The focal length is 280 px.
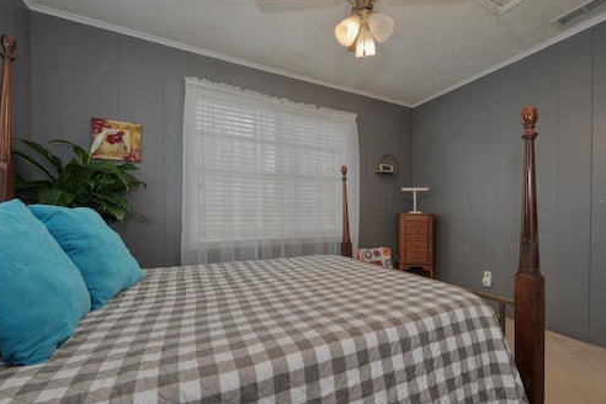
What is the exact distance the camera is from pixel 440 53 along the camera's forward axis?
2.55m

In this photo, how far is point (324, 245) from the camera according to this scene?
308 cm

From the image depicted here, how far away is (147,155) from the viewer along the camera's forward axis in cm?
251

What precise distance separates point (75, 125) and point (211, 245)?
1.38 m

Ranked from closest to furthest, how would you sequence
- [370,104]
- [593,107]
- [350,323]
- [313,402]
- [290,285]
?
[313,402] < [350,323] < [290,285] < [593,107] < [370,104]

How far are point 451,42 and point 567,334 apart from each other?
2.65 meters

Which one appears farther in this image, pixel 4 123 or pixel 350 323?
pixel 4 123

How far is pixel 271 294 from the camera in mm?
1162

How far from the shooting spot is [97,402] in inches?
21.0

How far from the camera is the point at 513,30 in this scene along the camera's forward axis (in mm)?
2185

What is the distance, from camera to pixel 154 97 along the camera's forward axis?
256 centimetres

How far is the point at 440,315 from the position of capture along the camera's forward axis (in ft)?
2.89

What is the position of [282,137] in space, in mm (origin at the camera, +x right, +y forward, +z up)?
(-187, 2937, 656)

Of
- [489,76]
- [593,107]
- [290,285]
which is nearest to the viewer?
[290,285]

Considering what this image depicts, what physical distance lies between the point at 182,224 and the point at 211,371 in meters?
2.08

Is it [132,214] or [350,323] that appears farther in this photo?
[132,214]

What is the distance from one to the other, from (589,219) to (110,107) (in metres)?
3.94

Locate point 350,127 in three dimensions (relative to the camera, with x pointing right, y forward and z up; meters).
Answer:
(0.58, 3.25, 0.86)

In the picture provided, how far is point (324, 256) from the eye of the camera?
2127 millimetres

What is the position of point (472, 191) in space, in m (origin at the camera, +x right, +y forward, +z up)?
(1.88, 2.91, 0.11)

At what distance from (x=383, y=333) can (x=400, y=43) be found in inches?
97.7

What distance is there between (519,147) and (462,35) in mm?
1148

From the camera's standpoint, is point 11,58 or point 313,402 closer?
point 313,402
